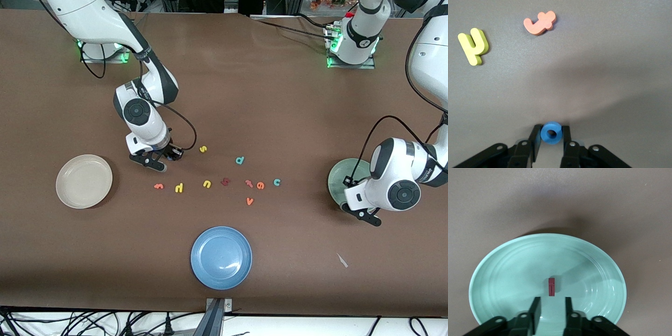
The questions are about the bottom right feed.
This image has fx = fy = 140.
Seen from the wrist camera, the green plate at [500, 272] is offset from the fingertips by 67 mm left.
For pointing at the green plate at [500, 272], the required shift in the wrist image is up.
